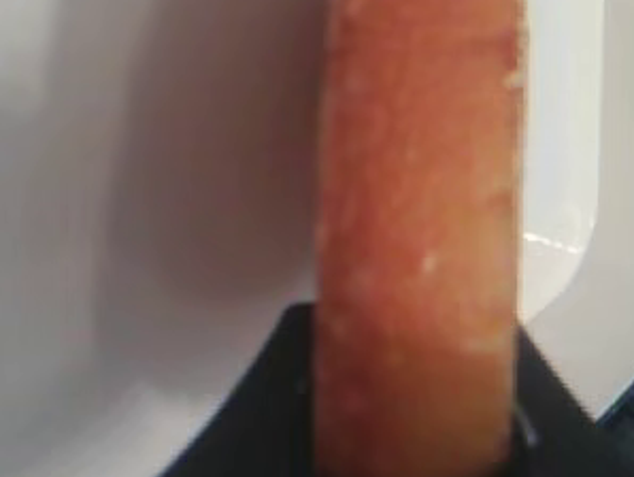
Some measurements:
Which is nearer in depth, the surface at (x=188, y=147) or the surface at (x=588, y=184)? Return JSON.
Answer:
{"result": "surface at (x=188, y=147)"}
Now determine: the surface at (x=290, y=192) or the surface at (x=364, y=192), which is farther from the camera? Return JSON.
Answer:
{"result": "surface at (x=290, y=192)"}
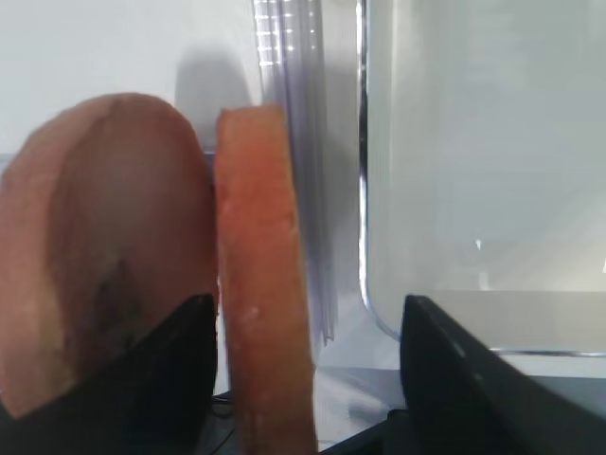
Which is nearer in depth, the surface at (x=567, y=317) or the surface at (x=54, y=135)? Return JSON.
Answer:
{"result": "surface at (x=54, y=135)"}
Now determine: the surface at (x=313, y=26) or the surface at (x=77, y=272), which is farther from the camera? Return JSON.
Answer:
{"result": "surface at (x=313, y=26)"}
